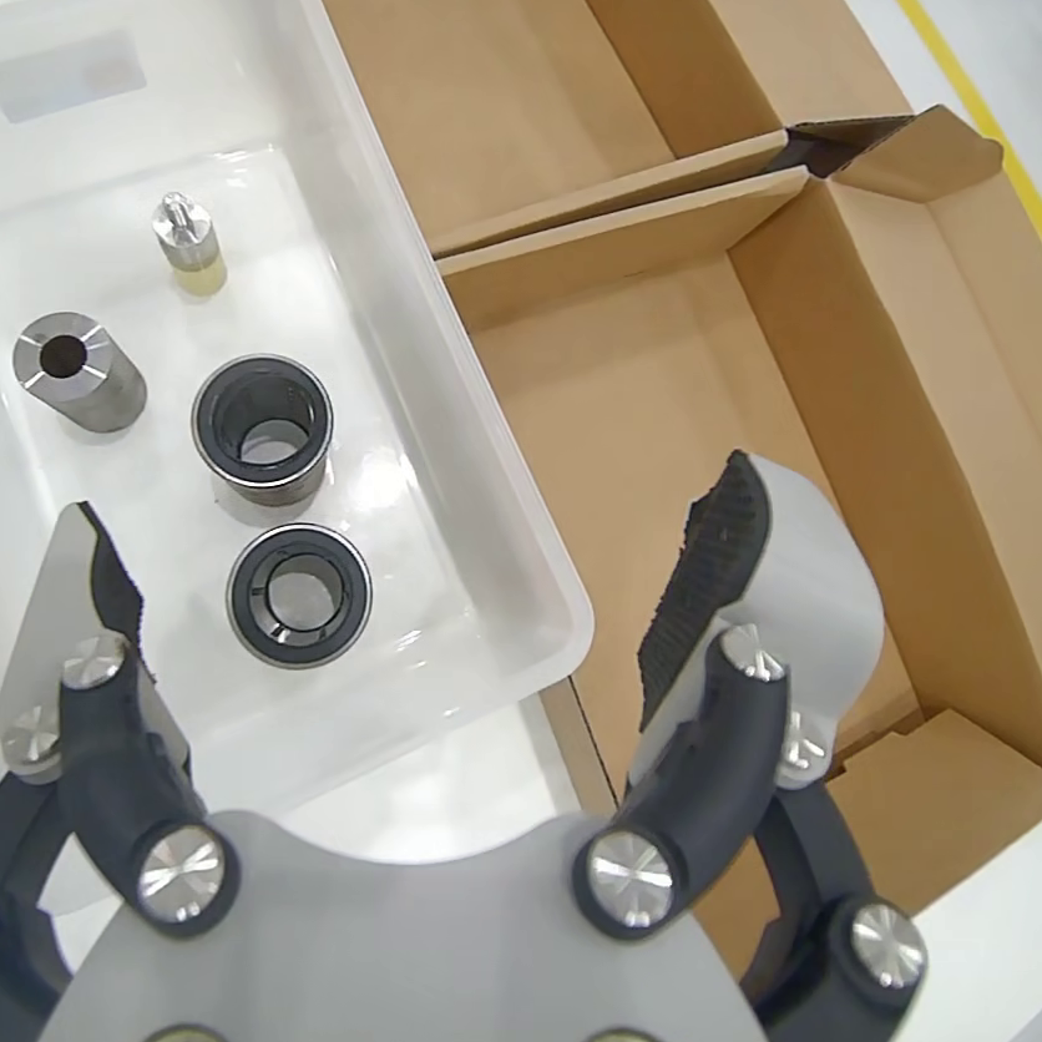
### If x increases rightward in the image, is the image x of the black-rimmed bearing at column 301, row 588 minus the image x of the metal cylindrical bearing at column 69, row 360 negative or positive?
Positive

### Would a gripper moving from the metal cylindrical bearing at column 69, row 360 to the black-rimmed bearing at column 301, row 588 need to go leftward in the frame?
No

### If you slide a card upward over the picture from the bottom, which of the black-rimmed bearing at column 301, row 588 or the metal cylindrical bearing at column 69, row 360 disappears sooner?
The black-rimmed bearing

